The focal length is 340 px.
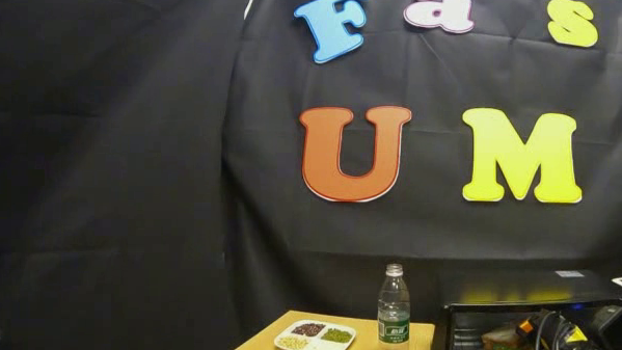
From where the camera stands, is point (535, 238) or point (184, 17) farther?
point (184, 17)

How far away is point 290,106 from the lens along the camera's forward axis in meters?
0.908

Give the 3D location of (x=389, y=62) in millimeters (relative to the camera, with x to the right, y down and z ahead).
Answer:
(197, -361, 867)

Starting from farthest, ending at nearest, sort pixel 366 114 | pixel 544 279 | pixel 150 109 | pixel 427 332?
pixel 366 114 → pixel 150 109 → pixel 427 332 → pixel 544 279

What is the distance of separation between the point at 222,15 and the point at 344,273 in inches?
35.12

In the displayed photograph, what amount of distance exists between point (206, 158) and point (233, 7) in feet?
1.696

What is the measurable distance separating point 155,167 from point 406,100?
2.142ft

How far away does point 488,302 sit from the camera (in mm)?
336

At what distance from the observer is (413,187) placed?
777 millimetres

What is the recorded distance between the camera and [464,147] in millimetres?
757

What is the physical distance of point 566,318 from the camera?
28.2 centimetres

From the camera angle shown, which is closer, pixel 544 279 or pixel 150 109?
pixel 544 279

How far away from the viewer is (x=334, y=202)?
0.835m

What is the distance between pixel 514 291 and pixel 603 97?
74.6 cm

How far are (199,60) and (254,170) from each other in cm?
37.6

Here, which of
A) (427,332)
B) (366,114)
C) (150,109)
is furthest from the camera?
(366,114)

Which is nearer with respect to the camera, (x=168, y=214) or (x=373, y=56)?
(x=168, y=214)

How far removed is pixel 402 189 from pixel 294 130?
13.45 inches

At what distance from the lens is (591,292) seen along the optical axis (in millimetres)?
313

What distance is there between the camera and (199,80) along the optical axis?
2.675ft

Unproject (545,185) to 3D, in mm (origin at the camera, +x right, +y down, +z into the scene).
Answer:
(566, 14, 664)

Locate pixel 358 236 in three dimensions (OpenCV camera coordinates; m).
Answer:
(0.115, 0.171, 0.799)

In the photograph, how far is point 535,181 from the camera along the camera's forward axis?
0.677 meters
